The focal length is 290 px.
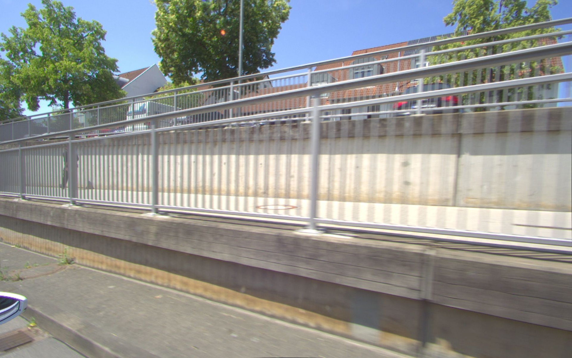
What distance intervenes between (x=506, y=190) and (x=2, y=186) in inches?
434

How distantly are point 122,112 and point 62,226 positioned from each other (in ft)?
23.1

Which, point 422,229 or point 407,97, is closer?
point 407,97

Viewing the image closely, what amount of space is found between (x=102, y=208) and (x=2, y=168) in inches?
188

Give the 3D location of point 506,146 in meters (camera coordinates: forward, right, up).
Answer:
(4.78, 3.60, 0.60)

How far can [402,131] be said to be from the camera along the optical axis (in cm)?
551

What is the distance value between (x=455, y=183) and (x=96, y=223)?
5.99 metres

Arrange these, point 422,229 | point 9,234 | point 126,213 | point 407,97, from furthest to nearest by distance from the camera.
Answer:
point 9,234
point 126,213
point 422,229
point 407,97

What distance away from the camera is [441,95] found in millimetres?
2121

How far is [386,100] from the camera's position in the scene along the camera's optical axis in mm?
2318

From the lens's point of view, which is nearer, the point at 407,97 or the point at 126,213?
the point at 407,97

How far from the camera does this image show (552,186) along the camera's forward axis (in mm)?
4492

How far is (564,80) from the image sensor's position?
5.87 ft

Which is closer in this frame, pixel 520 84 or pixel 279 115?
pixel 520 84

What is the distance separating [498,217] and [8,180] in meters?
10.1

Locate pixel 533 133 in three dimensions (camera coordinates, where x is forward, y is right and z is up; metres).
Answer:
(4.54, 3.83, 0.76)

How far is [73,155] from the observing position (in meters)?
5.24

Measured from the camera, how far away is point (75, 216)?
487 cm

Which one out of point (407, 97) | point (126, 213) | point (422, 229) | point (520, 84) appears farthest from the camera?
point (126, 213)

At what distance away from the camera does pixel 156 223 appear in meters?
3.68

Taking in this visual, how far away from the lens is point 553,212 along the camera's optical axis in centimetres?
449

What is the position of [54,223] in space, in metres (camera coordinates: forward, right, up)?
(5.30, -4.20, -0.68)

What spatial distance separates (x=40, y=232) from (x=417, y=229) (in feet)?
22.7
